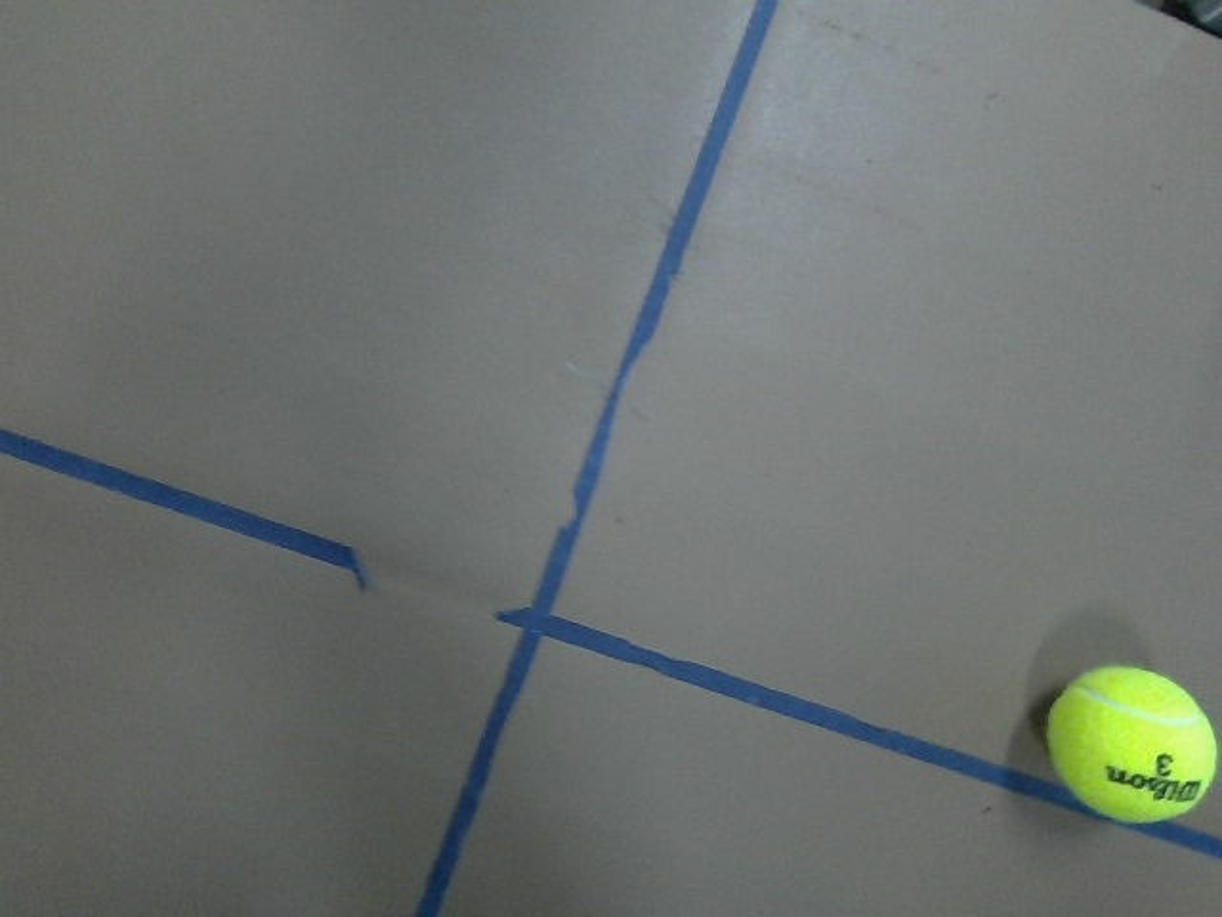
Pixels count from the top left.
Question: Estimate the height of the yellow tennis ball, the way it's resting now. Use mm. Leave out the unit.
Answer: 64

